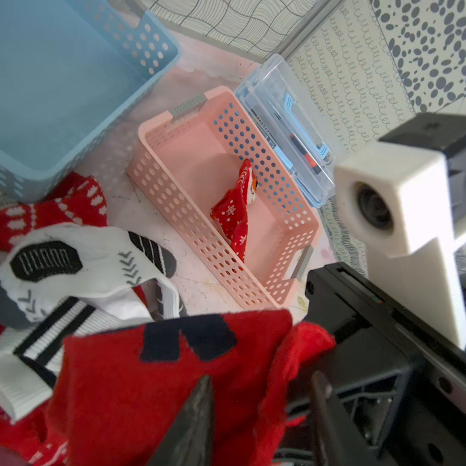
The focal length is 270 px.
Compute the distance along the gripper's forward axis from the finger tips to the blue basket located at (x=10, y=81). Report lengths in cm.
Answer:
28.8
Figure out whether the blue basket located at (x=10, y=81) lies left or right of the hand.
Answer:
left
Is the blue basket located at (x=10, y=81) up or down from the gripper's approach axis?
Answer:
up
